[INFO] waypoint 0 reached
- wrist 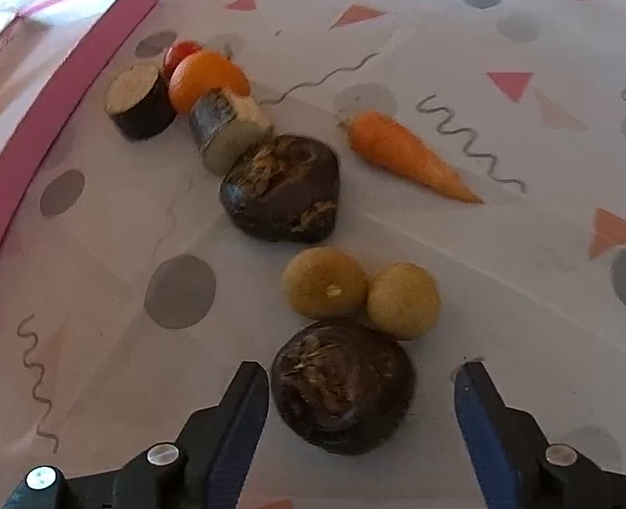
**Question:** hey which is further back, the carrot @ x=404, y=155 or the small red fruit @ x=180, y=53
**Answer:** The small red fruit.

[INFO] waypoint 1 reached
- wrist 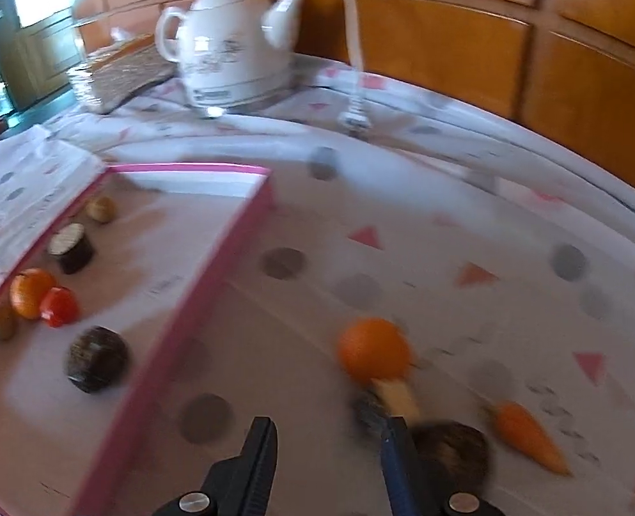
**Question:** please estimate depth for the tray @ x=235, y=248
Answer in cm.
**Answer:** Roughly 26.9 cm from the viewpoint.

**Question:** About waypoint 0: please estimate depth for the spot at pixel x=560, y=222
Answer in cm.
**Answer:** It's 15.5 cm away.

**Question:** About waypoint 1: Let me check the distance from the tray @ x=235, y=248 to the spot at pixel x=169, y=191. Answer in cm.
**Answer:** It's about 13.1 cm.

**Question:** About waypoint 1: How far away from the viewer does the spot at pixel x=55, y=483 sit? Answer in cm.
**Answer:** 16.2 cm or so.

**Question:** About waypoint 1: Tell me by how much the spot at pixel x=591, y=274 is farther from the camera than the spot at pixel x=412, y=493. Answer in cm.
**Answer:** 17.7 cm more distance.

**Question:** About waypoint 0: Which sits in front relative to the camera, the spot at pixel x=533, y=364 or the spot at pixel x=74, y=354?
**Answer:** The spot at pixel x=533, y=364 is in front.

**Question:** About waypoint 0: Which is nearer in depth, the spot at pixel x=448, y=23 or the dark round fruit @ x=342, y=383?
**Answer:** The dark round fruit @ x=342, y=383 is nearer the lens.

